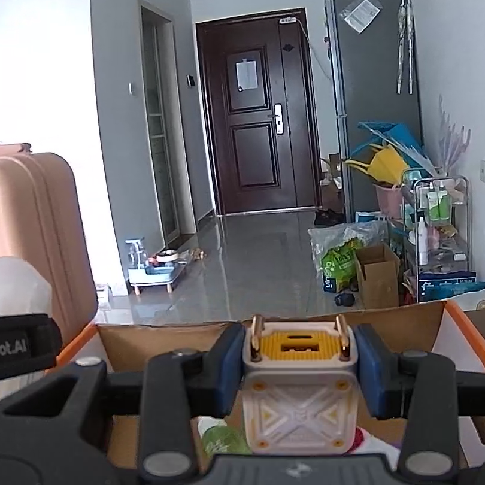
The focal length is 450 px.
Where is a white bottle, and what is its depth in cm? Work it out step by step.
Position in the image: (423, 229)
Edge pixels: (422, 217), (422, 265)
Size in pixels = 265 − 217 = 48 px
Real size ≈ 21.4 cm
Depth = focal length × real size / size in pixels = 450 × 21.4 / 48 = 200.6 cm
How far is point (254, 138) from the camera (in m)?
4.629
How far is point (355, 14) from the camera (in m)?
2.660
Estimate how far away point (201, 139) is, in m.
4.461
